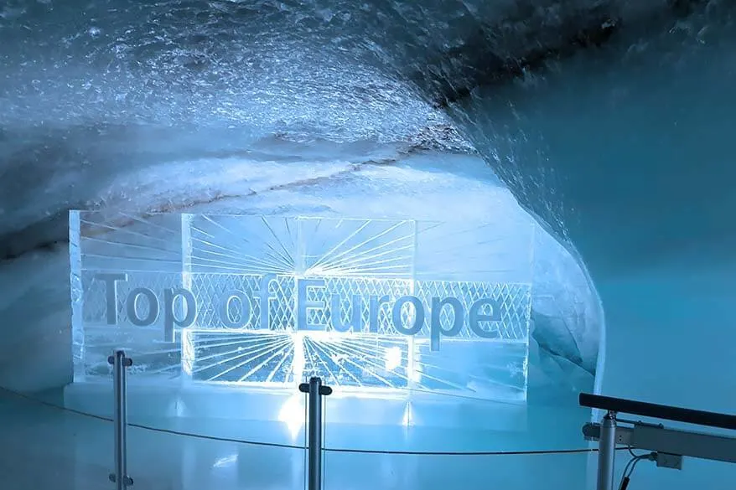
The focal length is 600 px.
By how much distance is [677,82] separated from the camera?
5.66 feet

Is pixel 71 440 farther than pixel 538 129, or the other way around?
pixel 71 440

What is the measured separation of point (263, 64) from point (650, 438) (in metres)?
1.83

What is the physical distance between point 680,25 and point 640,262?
100 centimetres

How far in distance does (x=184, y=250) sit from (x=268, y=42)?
2223 millimetres

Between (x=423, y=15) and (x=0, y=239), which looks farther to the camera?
(x=0, y=239)

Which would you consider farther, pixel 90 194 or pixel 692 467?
pixel 90 194

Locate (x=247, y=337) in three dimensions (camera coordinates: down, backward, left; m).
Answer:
(0.62, -4.01, 0.80)

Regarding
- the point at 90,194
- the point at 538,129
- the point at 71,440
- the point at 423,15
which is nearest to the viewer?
the point at 423,15

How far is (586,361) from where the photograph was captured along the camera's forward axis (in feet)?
12.9

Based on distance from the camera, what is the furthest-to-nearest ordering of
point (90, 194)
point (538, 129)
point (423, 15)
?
1. point (90, 194)
2. point (538, 129)
3. point (423, 15)

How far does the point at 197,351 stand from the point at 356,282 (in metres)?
1.19

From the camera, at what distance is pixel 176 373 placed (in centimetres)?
413

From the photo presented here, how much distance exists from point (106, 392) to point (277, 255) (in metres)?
1.54

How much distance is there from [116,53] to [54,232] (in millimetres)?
2363

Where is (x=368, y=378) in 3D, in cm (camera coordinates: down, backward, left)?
(89, -402, 0)

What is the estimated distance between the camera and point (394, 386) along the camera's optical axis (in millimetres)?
4016

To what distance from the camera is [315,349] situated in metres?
4.02

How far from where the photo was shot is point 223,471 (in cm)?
290

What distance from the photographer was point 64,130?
3.17 meters

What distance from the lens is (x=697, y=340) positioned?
230 centimetres

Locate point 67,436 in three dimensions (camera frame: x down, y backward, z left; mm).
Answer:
(1077, -3387, 1686)

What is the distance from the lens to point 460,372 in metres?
3.97
